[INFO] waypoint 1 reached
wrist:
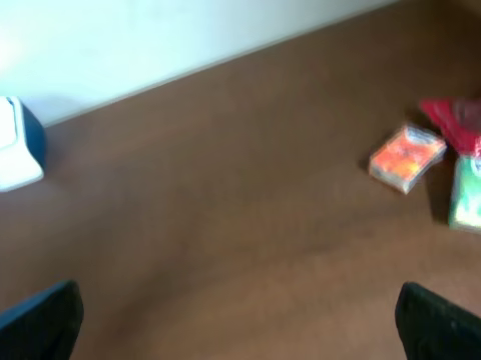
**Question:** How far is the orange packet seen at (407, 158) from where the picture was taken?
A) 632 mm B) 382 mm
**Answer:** B

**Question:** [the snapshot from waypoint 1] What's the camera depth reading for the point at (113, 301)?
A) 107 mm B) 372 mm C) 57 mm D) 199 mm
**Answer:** B

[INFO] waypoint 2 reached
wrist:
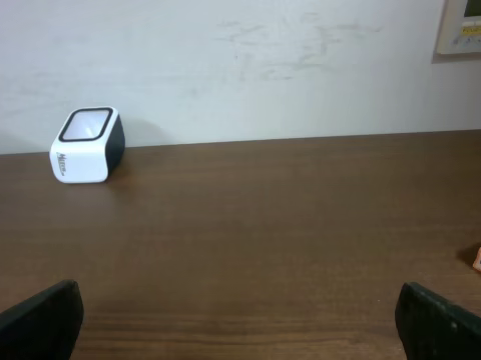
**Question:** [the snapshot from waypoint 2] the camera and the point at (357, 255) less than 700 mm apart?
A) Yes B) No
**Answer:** A

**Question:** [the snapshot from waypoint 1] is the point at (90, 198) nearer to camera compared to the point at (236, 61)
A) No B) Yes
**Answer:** B

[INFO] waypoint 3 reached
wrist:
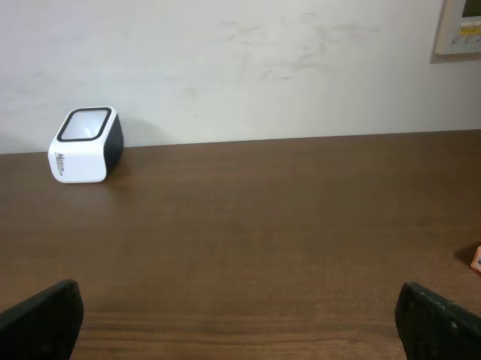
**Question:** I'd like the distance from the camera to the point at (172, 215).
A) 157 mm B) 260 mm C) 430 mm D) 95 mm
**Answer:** C

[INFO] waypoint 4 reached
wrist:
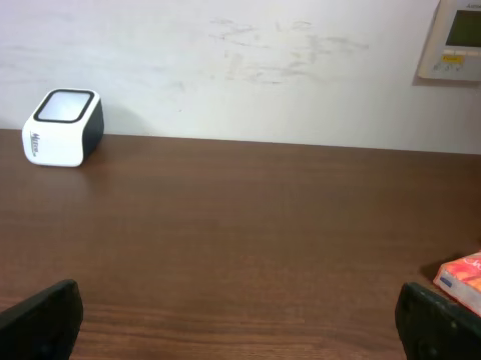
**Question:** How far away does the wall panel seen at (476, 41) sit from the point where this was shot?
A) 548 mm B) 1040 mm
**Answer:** A

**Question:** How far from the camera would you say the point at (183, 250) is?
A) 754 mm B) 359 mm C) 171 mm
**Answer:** B

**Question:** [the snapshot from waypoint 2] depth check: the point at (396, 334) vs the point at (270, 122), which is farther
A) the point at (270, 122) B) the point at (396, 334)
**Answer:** A

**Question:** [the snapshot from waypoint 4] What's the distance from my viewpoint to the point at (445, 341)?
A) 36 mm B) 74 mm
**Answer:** B

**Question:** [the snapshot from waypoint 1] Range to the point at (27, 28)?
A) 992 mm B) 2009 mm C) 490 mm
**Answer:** C

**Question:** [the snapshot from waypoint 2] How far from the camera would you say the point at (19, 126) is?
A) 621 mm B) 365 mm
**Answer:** A

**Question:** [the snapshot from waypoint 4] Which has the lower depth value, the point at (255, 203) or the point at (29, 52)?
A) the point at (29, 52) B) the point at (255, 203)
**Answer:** B

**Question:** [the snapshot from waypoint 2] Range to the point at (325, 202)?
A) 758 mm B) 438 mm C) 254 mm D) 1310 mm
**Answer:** B

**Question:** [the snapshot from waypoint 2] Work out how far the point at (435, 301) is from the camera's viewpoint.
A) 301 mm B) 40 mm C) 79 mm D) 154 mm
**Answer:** C

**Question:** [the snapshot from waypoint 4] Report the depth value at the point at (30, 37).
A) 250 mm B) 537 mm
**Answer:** B

